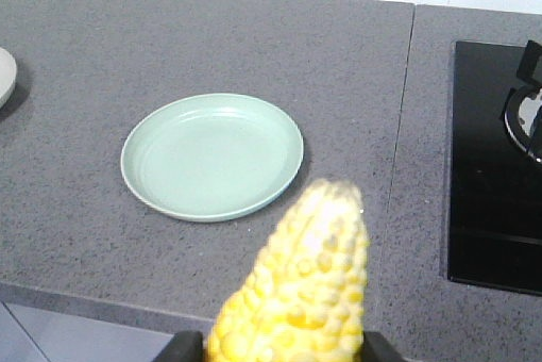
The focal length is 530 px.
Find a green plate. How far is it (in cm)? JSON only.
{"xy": [210, 157], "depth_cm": 61.8}
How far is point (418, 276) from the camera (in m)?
0.512
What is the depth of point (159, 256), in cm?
53.7
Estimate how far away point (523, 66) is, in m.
0.665
